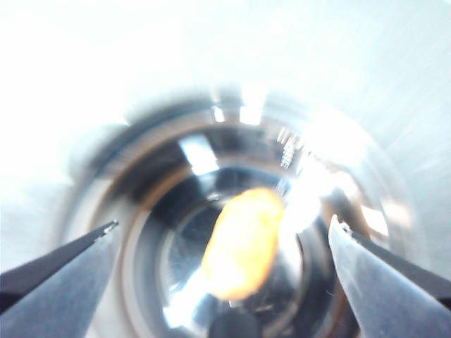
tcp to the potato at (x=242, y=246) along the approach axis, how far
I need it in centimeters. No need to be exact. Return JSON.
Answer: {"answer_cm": 8}
